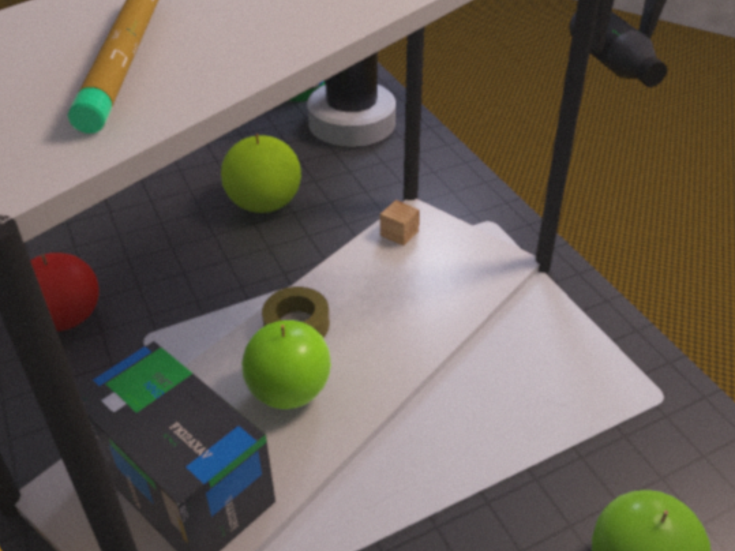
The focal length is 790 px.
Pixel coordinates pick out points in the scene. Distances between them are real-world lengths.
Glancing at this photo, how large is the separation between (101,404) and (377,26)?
0.972ft

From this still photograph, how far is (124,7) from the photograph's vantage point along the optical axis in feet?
1.205

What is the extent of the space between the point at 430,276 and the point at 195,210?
0.256m

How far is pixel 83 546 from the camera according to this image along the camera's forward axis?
0.526 metres

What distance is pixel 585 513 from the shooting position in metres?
0.547

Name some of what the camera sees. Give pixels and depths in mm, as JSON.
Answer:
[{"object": "marker", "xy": [113, 60], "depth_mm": 329}, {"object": "bottle", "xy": [629, 53], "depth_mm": 831}, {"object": "cube", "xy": [400, 222], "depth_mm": 725}, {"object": "box", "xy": [179, 453], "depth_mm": 485}]

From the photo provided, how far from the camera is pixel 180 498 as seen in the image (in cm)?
46.3

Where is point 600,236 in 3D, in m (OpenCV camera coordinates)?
(0.619, -0.104, 2.062)

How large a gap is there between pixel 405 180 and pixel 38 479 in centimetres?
41.3

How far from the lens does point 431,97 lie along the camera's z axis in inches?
102.71

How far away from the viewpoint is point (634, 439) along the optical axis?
0.590 m

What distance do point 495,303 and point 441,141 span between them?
279mm

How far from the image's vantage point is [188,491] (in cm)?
46.6

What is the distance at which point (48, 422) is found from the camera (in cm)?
32.6

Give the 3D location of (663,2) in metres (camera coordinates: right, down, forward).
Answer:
(0.325, -0.301, 0.837)
